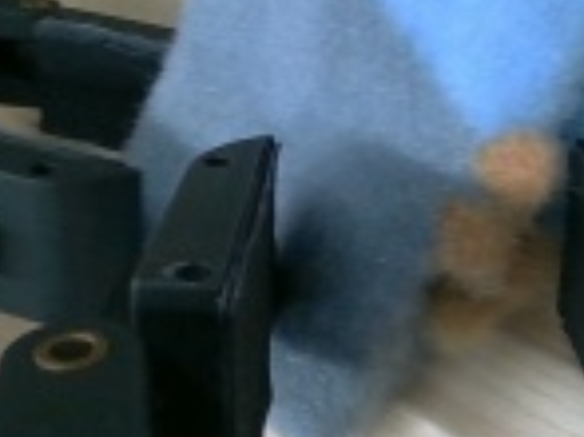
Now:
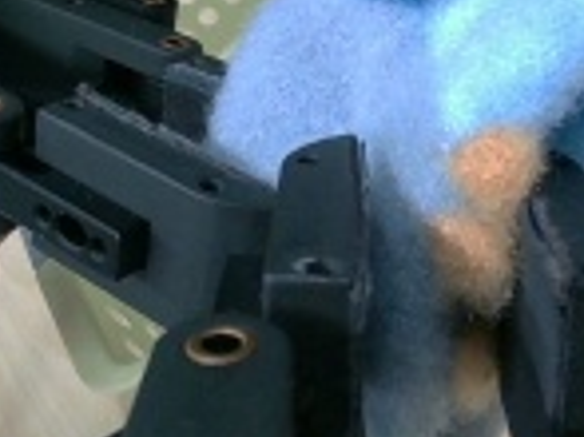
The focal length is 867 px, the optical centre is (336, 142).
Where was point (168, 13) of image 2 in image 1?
moved
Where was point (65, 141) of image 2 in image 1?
moved
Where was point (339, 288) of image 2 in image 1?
on the gripper
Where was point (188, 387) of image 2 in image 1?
on the gripper
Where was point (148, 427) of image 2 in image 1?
on the gripper
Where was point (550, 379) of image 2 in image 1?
on the gripper
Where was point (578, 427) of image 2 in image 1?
on the gripper
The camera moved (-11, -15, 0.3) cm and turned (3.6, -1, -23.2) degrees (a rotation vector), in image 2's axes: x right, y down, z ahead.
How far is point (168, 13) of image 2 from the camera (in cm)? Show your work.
In image 1: it moved, so can't triangulate
Depth by eye ≈ 17.9 cm
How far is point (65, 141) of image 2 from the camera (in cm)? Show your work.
In image 1: it moved, so can't triangulate
Depth by eye ≈ 12.3 cm
